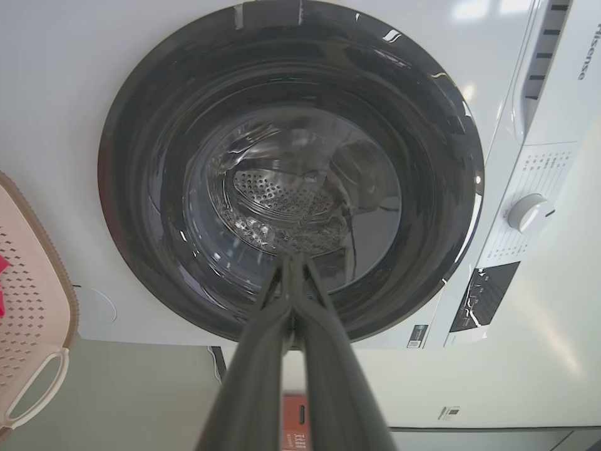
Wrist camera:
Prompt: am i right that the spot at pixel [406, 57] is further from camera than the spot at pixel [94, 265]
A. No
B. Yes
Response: A

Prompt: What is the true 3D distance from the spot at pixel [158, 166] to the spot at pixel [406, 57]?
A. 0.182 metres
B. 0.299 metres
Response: B

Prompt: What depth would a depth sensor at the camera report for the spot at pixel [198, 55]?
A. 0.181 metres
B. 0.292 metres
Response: B

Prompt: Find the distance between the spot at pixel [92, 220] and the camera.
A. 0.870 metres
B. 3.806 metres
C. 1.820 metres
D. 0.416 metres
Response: D

